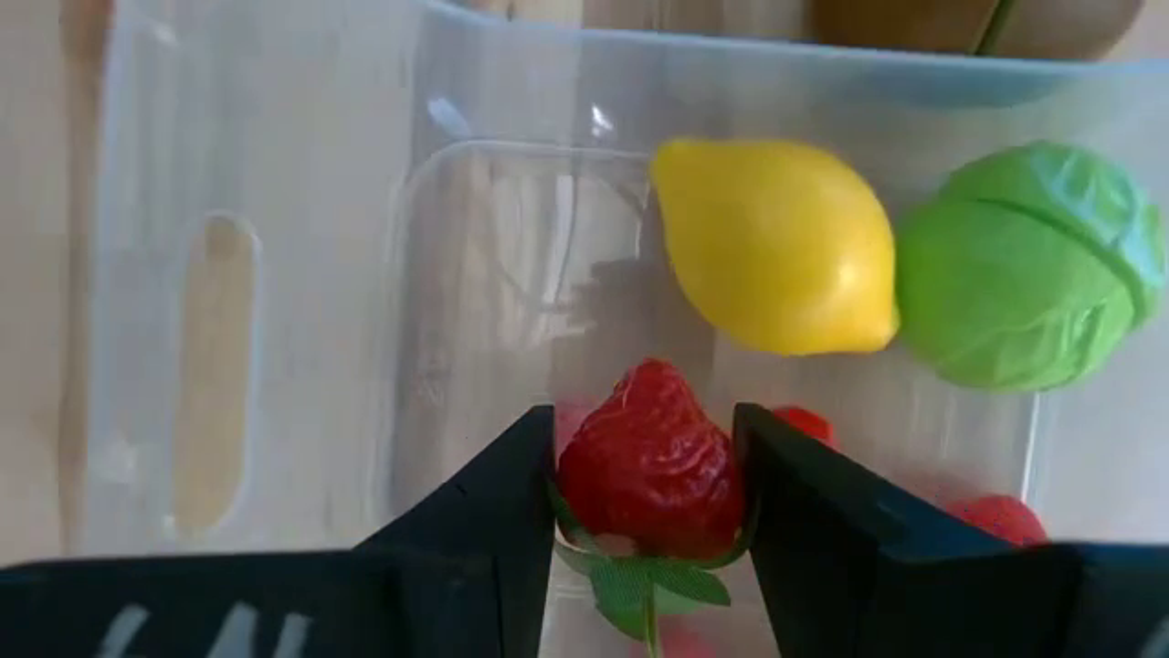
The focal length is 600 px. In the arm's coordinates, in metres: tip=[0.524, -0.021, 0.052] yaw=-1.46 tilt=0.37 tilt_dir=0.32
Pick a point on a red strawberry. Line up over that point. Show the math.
Red strawberry: at (651, 479)
Going straight down, the gripper lands at: (651, 432)
Offset right in the picture ~ 0.000 m
Offset up in the picture ~ -0.004 m
Picture right, in the arm's axes = (cos(yaw), sin(yaw)) = (cos(-1.46), sin(-1.46)) = (0.111, -0.994)
Picture up, in the arm's axes = (-sin(yaw), cos(yaw)) = (0.994, 0.111)
Move = offset right * picture right + offset up * picture up = 0.000 * (0.111, -0.994) + (-0.004) * (0.994, 0.111) = (-0.004, 0.000) m
New position = tip + move = (0.524, -0.021) + (-0.004, 0.000) = (0.520, -0.021) m
Distance to move = sqrt((-0.004)**2 + 0.000**2) = 0.004 m
Lined up before moving (within 0.02 m)? 0.004 < 0.02, so yes
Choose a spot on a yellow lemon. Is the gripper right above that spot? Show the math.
Yellow lemon: at (777, 245)
Going straight down, the gripper lands at: (651, 432)
Offset right in the picture ~ 0.025 m
Offset up in the picture ~ 0.035 m
Picture right, in the arm's axes = (cos(yaw), sin(yaw)) = (cos(-1.46), sin(-1.46)) = (0.111, -0.994)
Picture up, in the arm's axes = (-sin(yaw), cos(yaw)) = (0.994, 0.111)
Move = offset right * picture right + offset up * picture up = 0.025 * (0.111, -0.994) + 0.035 * (0.994, 0.111) = (0.038, -0.021) m
New position = tip + move = (0.524, -0.021) + (0.038, -0.021) = (0.562, -0.042) m
Distance to move = sqrt(0.038**2 + (-0.021)**2) = 0.043 m
Lined up (within 0.02 m)? 0.043 >= 0.02, so no
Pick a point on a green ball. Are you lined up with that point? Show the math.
Green ball: at (1023, 242)
Going straight down, the gripper lands at: (651, 432)
Offset right in the picture ~ 0.070 m
Offset up in the picture ~ 0.035 m
Picture right, in the arm's axes = (cos(yaw), sin(yaw)) = (cos(-1.46), sin(-1.46)) = (0.111, -0.994)
Picture up, in the arm's axes = (-sin(yaw), cos(yaw)) = (0.994, 0.111)
Move = offset right * picture right + offset up * picture up = 0.070 * (0.111, -0.994) + 0.035 * (0.994, 0.111) = (0.043, -0.066) m
New position = tip + move = (0.524, -0.021) + (0.043, -0.066) = (0.567, -0.087) m
Distance to move = sqrt(0.043**2 + (-0.066)**2) = 0.079 m
Lined up (within 0.02 m)? 0.079 >= 0.02, so no
